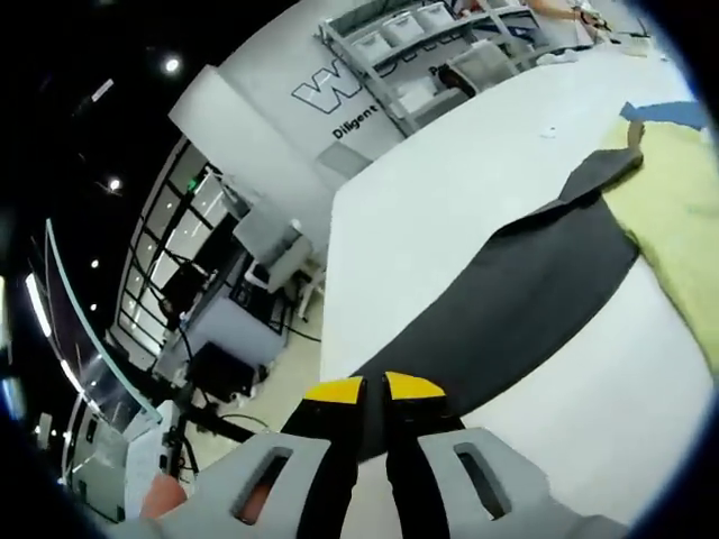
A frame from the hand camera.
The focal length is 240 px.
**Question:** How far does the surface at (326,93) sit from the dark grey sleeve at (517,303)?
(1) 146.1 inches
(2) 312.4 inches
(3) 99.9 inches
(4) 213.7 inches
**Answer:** (3)

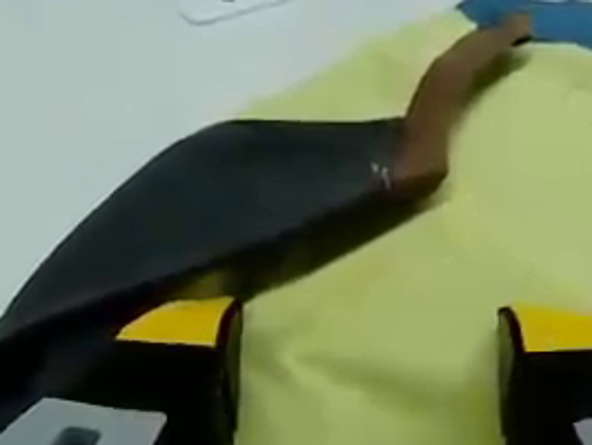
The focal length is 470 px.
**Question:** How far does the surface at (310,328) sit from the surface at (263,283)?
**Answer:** 0.8 inches

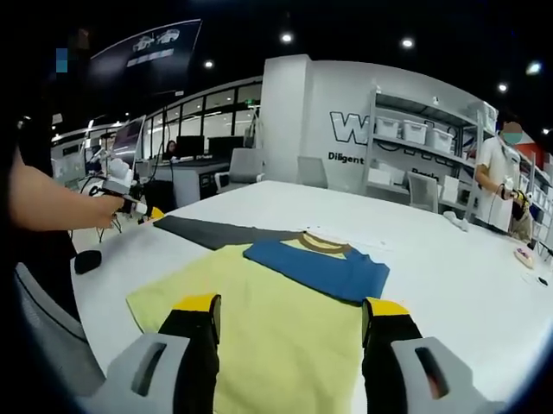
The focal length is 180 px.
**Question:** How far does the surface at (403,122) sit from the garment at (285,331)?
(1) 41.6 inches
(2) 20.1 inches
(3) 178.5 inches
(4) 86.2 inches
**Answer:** (4)

